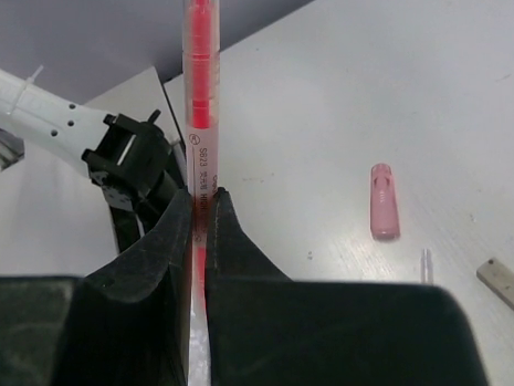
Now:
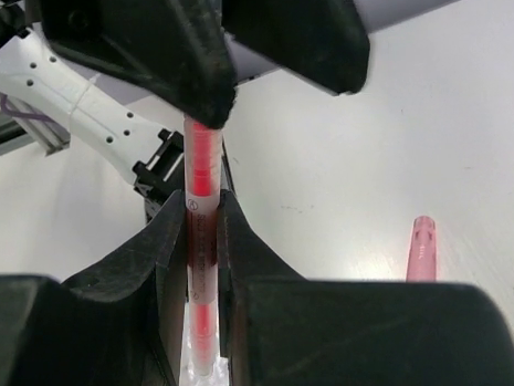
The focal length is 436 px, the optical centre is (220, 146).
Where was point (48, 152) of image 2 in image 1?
[3, 166]
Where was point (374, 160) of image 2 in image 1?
[326, 120]
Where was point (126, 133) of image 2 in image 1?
[70, 124]
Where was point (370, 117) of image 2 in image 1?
[318, 81]
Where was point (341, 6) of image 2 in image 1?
moved
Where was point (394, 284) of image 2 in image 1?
on the gripper
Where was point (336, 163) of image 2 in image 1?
[290, 129]
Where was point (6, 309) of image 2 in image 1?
on the gripper
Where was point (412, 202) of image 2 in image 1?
[367, 153]
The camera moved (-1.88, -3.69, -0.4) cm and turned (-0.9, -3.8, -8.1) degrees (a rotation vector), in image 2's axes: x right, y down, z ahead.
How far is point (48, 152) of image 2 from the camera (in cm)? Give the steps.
Same point in image 1: (3, 166)
Lens distortion: small
Corrected for the turn = (3, 166) rotated by (0.9, 3.8, 8.1) degrees = (38, 131)
Disparity in y = 131 - 152 = -21 px
Pixels from centre = 131 - 146 = -15 px
Depth = (focal length * move down - pixels from centre * move ahead) / disparity = (436 * (-3.69) - (-15) * (-0.4)) / (-21) = (-1608.84 - 6) / (-21) = -1614.84 / (-21) = 76.9 cm
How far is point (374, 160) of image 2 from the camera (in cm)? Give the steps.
Same point in image 1: (326, 120)
Lens distortion: small
Corrected for the turn = (326, 120) rotated by (0.9, 3.8, 8.1) degrees = (360, 130)
Disparity in y = 130 - 160 = -30 px
Pixels from centre = 130 - 146 = -16 px
Depth = (focal length * move down - pixels from centre * move ahead) / disparity = (436 * (-3.69) - (-16) * (-0.4)) / (-30) = (-1608.84 - 6.4) / (-30) = -1615.24 / (-30) = 53.8 cm
